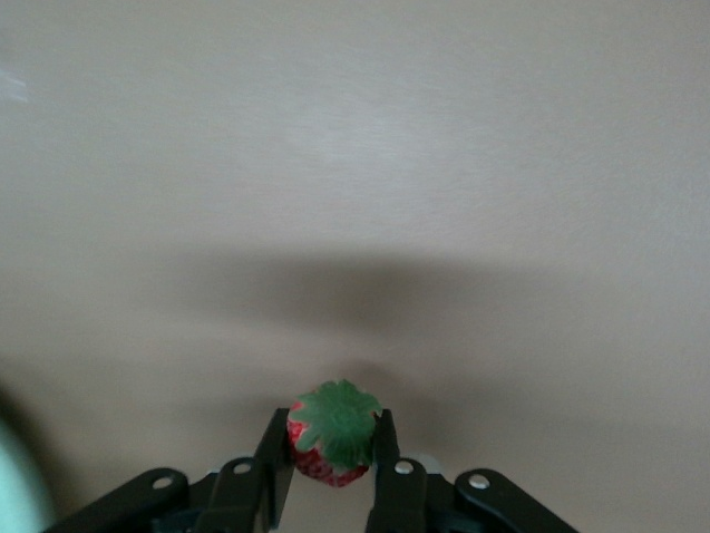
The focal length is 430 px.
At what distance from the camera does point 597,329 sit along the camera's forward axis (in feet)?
0.615

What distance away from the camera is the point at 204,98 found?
7.21 inches

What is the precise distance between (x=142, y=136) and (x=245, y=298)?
0.271ft

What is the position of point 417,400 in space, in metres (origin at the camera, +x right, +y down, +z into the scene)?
(0.028, 0.061, 0.195)

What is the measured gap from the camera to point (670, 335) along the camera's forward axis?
18.6cm

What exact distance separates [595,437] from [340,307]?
131 mm

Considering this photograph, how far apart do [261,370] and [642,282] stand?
17.2 centimetres

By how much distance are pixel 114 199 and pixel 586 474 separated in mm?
247

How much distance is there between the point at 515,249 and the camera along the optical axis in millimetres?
185

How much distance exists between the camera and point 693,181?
0.178m

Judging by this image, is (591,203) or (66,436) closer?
(591,203)

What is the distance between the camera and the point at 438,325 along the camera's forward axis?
190 mm

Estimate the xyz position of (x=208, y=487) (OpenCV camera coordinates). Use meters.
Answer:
(-0.040, 0.060, 0.116)

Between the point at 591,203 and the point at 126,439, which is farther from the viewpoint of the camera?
the point at 126,439

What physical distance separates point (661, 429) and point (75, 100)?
29.7cm

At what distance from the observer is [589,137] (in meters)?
0.178

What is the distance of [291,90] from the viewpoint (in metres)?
0.181

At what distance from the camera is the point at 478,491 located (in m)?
0.104

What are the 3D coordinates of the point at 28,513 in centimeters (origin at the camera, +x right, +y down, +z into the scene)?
(-13.6, 10.3, 18.0)

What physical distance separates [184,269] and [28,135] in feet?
0.290
